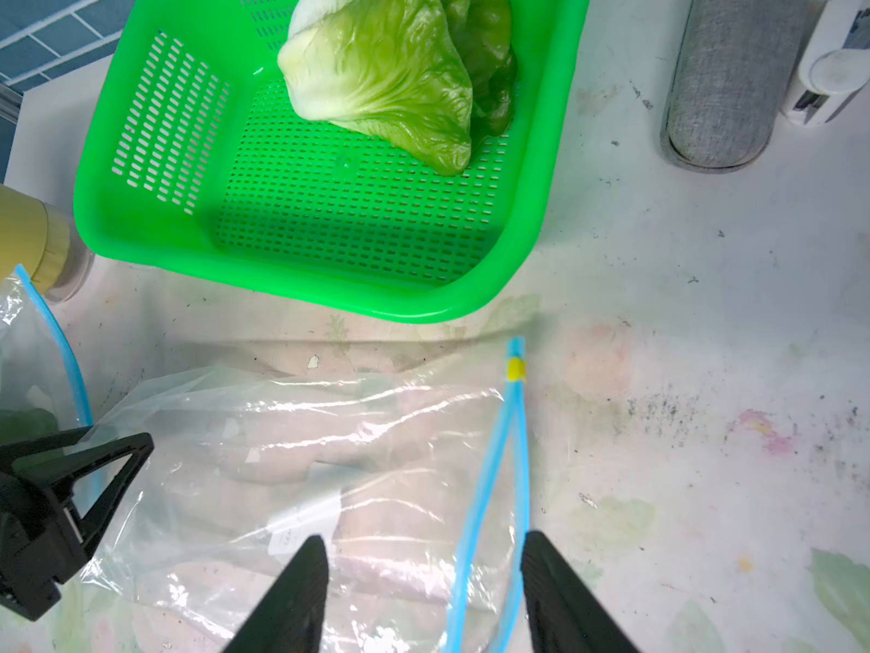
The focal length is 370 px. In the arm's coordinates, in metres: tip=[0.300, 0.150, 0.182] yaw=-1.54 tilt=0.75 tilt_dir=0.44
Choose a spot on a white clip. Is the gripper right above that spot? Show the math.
White clip: at (843, 56)
Spot straight below the gripper: (503, 471)
Gap right in the image ≈ 0.198 m
Gap up in the image ≈ 0.216 m
Image right, in the arm's axes = (cos(yaw), sin(yaw)) = (cos(-1.54), sin(-1.54)) = (0.031, -1.000)
Image up, in the arm's axes = (-sin(yaw), cos(yaw)) = (1.000, 0.031)
Move = gap right × image right + gap up × image up = 0.198 × (0.031, -1.000) + 0.216 × (1.000, 0.031) = (0.222, -0.191) m
New position = tip + move = (0.300, 0.150) + (0.222, -0.191) = (0.522, -0.041) m
Length of the move = √(0.222² + (-0.191)²) = 0.293 m
Lined up (within 0.02 m)? 0.293 ≥ 0.02, so no
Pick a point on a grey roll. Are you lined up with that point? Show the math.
Grey roll: at (725, 84)
Spot straight below the gripper: (503, 471)
Gap right in the image ≈ 0.142 m
Gap up in the image ≈ 0.211 m
Image right, in the arm's axes = (cos(yaw), sin(yaw)) = (cos(-1.54), sin(-1.54)) = (0.031, -1.000)
Image up, in the arm's axes = (-sin(yaw), cos(yaw)) = (1.000, 0.031)
Move = gap right × image right + gap up × image up = 0.142 × (0.031, -1.000) + 0.211 × (1.000, 0.031) = (0.215, -0.135) m
New position = tip + move = (0.300, 0.150) + (0.215, -0.135) = (0.515, 0.015) m
Length of the move = √(0.215² + (-0.135)²) = 0.254 m
Lined up (within 0.02 m)? 0.254 ≥ 0.02, so no
